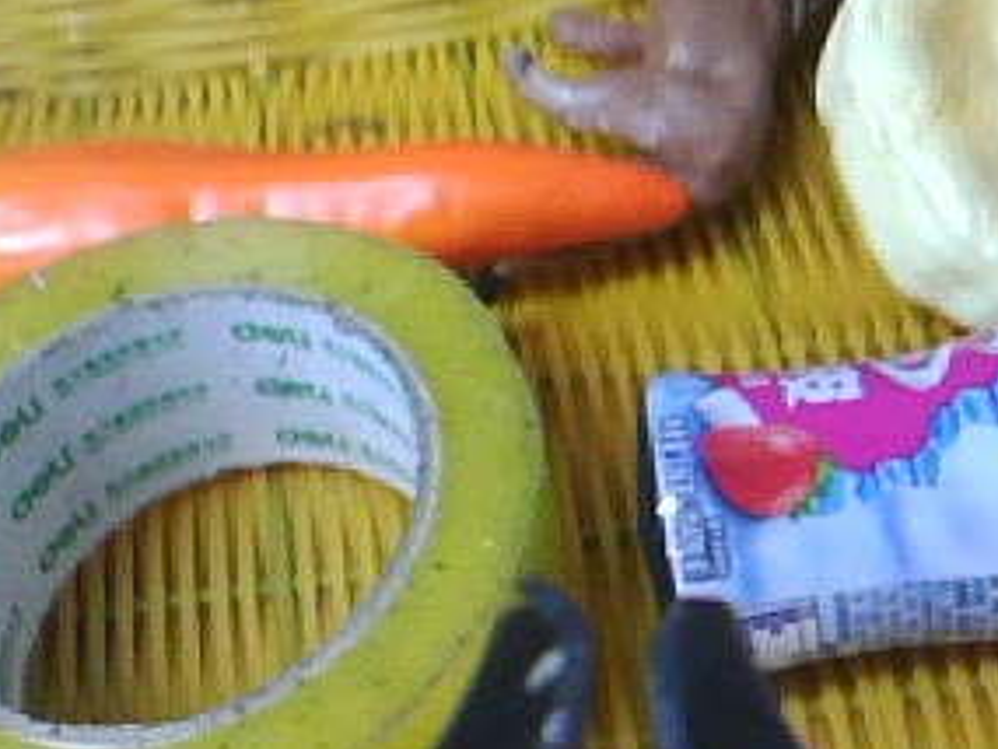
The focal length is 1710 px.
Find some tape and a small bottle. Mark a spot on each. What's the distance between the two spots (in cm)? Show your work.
Tape: pixel (166, 362), depth ≈ 29.2 cm
Small bottle: pixel (996, 484), depth ≈ 24.2 cm
Difference in the image plane ≈ 13.1 cm
Depth difference = 29.2 − 24.2 = 5.0 cm
Distance = √(difference in the image plane² + depth difference²) = √(13.1² + 5.0²) = 14.0 cm
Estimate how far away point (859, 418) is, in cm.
25.2
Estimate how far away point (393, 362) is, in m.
0.267
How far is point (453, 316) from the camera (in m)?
0.272
